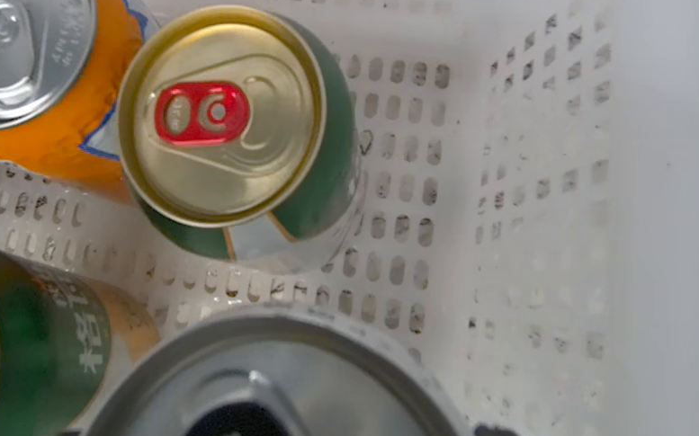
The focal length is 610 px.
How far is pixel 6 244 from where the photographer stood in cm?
25.8

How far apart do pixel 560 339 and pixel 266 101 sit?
102mm

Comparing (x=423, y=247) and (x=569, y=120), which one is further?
(x=423, y=247)

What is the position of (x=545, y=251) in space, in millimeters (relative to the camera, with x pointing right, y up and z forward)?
(57, -8, 195)

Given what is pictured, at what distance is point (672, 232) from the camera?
0.506 feet

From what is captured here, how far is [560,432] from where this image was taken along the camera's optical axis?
0.578 feet

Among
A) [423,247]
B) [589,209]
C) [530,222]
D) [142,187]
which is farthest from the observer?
[423,247]

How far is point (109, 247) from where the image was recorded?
258mm

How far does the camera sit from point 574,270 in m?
0.18

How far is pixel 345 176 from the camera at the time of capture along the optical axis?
6.52 inches

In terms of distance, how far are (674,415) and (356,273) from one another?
0.13m

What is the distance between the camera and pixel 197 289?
25.4 cm

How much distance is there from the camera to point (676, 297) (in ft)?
0.50

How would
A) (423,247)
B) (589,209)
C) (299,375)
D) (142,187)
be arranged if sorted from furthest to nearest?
1. (423,247)
2. (589,209)
3. (142,187)
4. (299,375)

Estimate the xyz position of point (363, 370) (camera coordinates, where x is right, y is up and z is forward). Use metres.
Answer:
(0.001, -0.017, 0.079)

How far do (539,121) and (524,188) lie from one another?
2.1 cm

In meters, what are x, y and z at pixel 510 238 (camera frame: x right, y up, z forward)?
(0.053, -0.005, 0.218)

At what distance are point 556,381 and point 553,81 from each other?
0.08m

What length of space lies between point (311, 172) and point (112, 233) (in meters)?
0.15

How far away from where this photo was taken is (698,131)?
0.518 ft

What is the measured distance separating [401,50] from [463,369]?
0.12 m

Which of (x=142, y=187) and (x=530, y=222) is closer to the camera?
(x=142, y=187)

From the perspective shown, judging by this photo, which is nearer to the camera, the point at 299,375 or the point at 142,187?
the point at 299,375
